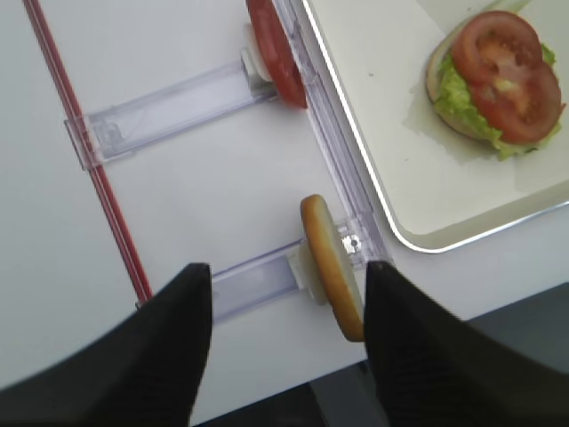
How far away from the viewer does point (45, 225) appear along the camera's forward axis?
31.9 cm

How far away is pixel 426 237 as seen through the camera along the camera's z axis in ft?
1.052

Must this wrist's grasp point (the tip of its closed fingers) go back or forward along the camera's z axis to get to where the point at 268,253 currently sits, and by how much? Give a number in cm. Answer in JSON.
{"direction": "forward", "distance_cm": 20.1}

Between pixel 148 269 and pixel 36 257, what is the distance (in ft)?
0.263

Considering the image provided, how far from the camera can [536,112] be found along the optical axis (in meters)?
0.296

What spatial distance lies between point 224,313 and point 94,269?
0.327 feet

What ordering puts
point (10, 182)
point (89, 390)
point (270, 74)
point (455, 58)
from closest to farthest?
point (89, 390) → point (270, 74) → point (455, 58) → point (10, 182)

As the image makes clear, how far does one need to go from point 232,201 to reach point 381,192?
0.355 ft

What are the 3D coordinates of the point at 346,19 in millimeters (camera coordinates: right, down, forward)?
(45, -128, 323)

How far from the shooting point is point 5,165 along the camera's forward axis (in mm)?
319

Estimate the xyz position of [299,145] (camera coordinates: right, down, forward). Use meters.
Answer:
(0.010, -0.035, 0.323)

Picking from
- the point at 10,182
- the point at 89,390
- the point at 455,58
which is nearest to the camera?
the point at 89,390

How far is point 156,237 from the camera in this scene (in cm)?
32.1

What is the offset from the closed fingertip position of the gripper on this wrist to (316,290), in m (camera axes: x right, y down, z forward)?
(0.018, 0.032, 0.146)

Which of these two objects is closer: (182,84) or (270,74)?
(270,74)

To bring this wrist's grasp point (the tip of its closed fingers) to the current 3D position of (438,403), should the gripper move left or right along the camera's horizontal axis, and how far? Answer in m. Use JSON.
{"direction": "right", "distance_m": 0.023}

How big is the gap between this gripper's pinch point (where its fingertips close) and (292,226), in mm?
202

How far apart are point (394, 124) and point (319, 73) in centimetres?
6.7

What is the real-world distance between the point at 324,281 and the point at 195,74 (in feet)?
0.601

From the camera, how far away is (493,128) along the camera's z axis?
0.289 meters

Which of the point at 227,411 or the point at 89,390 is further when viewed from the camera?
the point at 227,411

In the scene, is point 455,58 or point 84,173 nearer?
point 455,58

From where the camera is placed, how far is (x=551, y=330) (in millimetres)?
328

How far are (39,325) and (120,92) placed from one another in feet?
0.588

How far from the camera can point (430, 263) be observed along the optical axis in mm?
323

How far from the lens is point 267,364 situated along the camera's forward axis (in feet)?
1.053

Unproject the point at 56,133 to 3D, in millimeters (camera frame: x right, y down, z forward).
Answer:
(-167, -43, 320)
